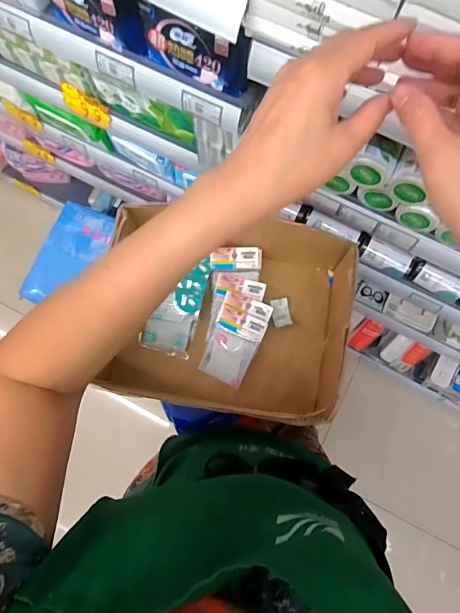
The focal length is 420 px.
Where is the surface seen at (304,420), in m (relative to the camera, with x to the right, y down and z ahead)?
(0.104, 0.159, 0.580)

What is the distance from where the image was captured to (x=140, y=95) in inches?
26.91

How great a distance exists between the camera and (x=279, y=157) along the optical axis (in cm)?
24.4

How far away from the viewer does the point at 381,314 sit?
42.94 inches

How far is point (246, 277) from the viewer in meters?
0.722

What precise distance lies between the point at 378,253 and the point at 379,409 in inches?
28.83

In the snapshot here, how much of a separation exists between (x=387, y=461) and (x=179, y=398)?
0.897 m

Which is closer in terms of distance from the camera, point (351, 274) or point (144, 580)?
point (144, 580)

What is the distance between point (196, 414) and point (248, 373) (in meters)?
0.119

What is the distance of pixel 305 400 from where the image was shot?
2.343ft

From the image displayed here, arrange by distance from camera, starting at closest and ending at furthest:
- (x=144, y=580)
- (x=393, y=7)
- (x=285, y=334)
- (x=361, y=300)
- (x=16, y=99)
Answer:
(x=144, y=580) < (x=393, y=7) < (x=285, y=334) < (x=16, y=99) < (x=361, y=300)

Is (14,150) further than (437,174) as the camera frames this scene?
Yes

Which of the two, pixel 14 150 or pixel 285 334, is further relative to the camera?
pixel 14 150

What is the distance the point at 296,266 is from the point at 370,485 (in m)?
0.924

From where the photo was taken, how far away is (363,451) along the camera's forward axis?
1.384m

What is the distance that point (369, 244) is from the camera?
2.651 ft

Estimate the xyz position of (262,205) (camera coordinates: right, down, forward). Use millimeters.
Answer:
(19, -61, 250)

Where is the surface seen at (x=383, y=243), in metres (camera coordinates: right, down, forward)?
(0.294, -0.122, 0.801)

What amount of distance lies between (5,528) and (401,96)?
339mm

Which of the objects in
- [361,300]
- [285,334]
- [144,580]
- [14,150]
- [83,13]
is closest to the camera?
[144,580]

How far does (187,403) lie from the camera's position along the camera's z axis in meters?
0.741

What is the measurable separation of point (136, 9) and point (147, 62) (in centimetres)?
7.1

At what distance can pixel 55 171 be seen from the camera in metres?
1.372
